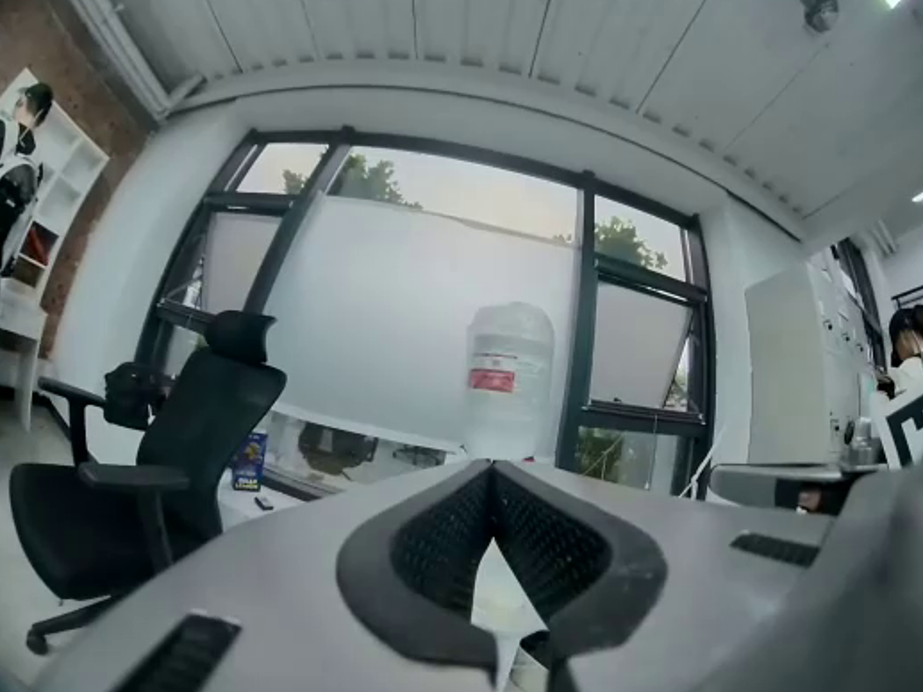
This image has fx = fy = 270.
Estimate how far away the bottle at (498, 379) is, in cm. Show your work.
Actual size: about 23.1 cm
Edges: (466, 378), (550, 382)
Size in pixels = sqrt((550 - 466)^2 + (382 - 378)^2) = 84 px
Depth = focal length * actual size / size in pixels = 270 * 23.1 / 84 = 74.2 cm
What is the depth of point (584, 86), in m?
1.267
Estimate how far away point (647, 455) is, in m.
1.320
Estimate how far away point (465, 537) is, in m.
0.084
